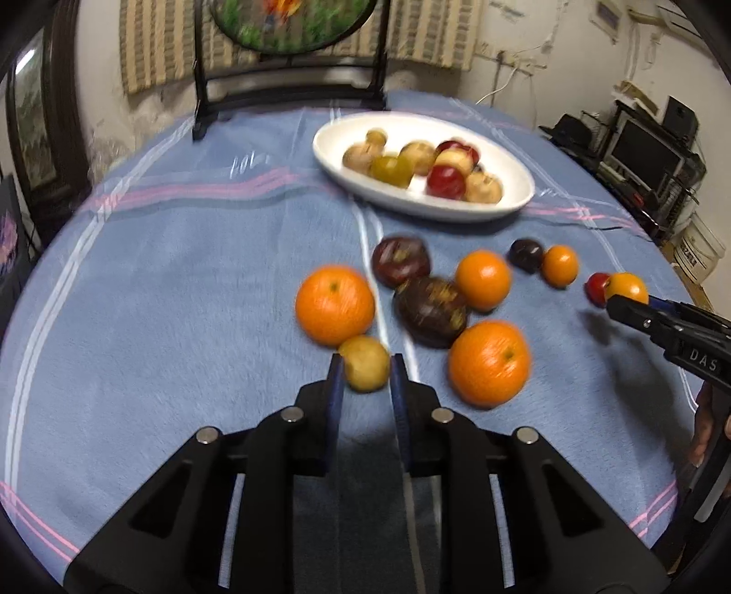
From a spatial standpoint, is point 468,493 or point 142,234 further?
point 142,234

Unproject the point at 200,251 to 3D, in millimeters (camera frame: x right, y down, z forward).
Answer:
(-132, -31, 197)

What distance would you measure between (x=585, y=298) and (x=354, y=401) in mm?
223

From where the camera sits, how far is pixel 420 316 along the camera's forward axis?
151 mm

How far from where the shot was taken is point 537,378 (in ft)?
0.492

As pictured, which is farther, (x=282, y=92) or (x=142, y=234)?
(x=282, y=92)

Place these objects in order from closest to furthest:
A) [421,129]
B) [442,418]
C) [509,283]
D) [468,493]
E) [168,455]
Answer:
[468,493] → [442,418] → [168,455] → [509,283] → [421,129]

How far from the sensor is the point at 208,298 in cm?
17.1

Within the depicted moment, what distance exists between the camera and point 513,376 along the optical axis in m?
0.119

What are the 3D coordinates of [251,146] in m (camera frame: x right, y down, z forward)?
(-0.152, -0.190, 0.317)

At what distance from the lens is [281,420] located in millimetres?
76

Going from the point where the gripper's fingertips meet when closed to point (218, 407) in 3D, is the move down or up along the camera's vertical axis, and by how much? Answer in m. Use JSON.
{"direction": "down", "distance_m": 0.028}

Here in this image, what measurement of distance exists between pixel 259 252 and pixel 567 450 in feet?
0.826

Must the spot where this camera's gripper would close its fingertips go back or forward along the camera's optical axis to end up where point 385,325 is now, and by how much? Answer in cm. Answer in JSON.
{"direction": "forward", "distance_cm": 4.1}

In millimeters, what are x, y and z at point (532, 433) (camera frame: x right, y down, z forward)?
(50, 43, 65)

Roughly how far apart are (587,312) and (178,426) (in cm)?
31.1

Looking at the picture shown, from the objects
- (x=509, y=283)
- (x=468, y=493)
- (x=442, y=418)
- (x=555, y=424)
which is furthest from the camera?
(x=509, y=283)

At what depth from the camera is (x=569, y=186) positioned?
34.4 centimetres

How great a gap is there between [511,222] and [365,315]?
205mm

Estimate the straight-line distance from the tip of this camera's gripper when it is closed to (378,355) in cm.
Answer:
0.9

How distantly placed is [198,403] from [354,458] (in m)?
0.089

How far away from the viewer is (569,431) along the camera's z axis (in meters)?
0.124

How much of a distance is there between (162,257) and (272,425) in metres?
0.196

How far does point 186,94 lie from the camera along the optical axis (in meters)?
0.793

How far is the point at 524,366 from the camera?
0.400 ft

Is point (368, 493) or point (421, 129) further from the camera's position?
point (421, 129)

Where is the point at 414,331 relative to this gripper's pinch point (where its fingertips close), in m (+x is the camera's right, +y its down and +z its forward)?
(0.028, -0.012, 0.023)
